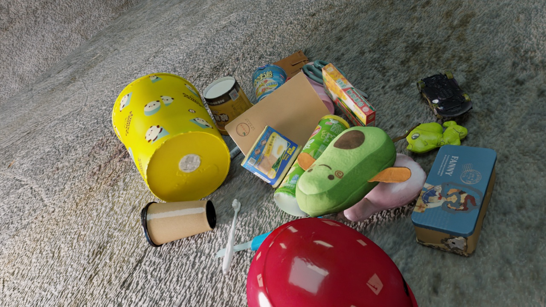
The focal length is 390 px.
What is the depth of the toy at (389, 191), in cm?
67.0
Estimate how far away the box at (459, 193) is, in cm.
60.0
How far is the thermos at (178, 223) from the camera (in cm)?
78.8
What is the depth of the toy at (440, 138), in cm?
72.3
